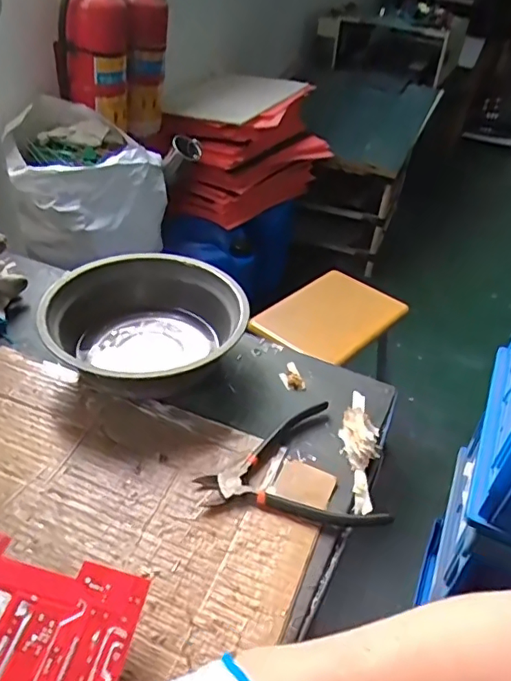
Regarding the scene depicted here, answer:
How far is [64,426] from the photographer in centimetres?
47.0

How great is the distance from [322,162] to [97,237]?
974 mm

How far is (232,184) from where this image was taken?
5.019ft

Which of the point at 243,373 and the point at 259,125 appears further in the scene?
the point at 259,125

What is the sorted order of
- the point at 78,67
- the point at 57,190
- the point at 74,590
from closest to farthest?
the point at 74,590
the point at 57,190
the point at 78,67

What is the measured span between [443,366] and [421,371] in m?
0.07

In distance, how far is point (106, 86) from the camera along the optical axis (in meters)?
1.12

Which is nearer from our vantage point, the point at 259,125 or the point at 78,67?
the point at 78,67

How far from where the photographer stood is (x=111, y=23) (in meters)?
1.10

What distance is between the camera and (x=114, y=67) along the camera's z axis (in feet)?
3.61

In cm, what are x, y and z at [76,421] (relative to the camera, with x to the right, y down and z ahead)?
(-15.7, 7.1, 47.5)

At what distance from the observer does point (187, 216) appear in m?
1.55

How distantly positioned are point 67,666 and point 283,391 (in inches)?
11.63

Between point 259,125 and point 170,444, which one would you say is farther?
point 259,125

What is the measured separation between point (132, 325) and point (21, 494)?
20.8 cm

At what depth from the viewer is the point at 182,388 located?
507 mm

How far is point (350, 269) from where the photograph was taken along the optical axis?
220.4cm

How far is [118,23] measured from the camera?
110.9cm

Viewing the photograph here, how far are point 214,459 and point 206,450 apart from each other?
1.2cm

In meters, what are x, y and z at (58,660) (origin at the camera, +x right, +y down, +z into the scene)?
(-0.108, 0.175, 0.296)

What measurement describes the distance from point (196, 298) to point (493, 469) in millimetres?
395

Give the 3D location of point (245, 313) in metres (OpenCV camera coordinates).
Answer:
(-0.010, -0.025, 0.510)

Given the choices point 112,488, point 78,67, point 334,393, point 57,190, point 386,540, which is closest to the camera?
point 112,488
